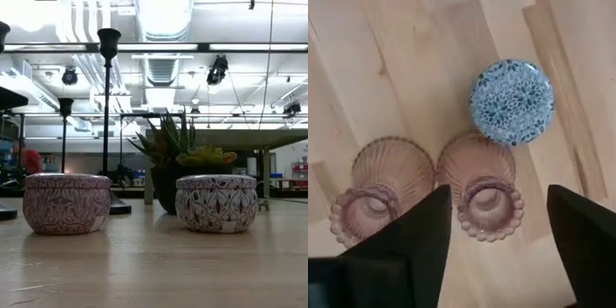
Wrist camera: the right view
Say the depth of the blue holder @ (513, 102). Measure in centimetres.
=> It's 19.7 cm away.
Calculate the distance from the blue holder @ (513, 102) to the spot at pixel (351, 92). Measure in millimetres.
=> Somewhere around 131 mm.
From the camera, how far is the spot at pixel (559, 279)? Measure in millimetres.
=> It's 265 mm away.
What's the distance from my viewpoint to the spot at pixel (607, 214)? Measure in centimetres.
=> 7.8 cm, roughly.
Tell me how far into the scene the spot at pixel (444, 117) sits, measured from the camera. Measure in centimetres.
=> Depth: 23.7 cm.
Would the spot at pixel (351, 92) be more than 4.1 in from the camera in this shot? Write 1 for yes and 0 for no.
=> 1
